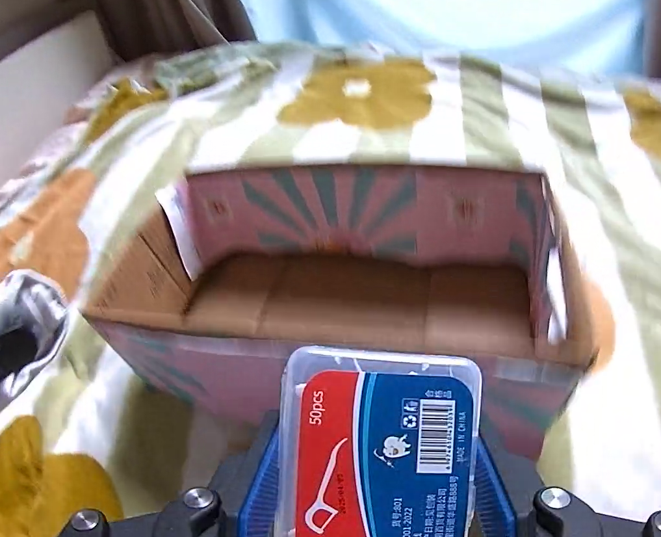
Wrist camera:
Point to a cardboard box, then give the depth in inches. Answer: (x=360, y=214), 11.9in
